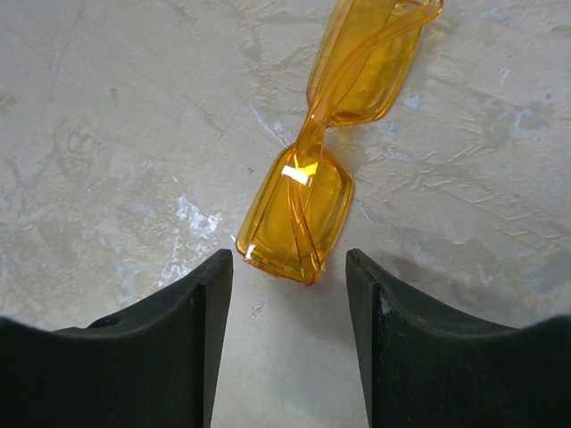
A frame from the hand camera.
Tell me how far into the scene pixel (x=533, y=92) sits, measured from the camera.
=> Estimated at 15.6 cm.
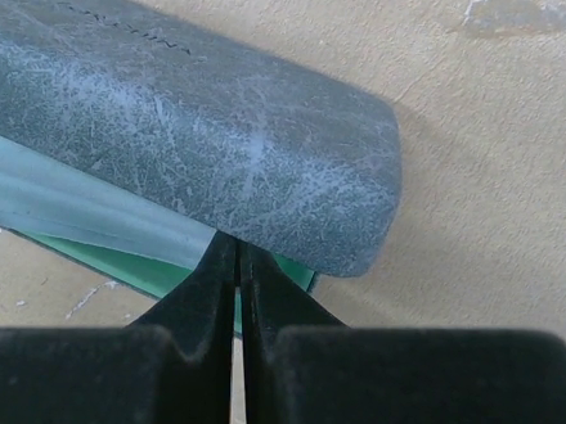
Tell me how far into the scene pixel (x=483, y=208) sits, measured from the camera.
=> Estimated at 15.7 cm.
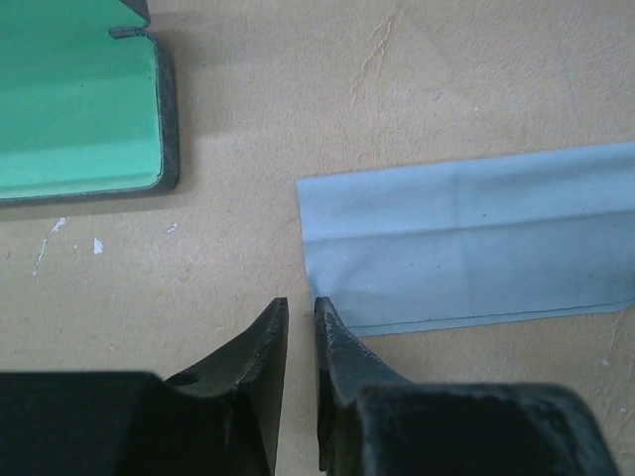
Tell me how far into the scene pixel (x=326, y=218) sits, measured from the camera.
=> Estimated at 16.6 cm.
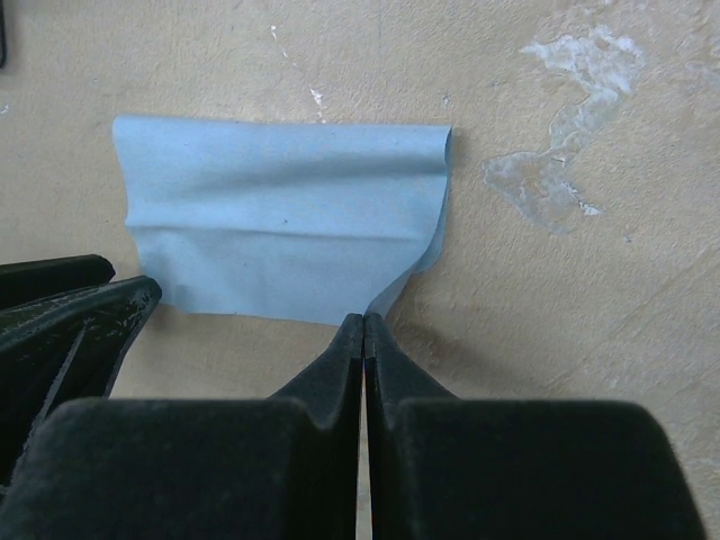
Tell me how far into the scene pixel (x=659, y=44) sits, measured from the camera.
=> Estimated at 12.3 cm.
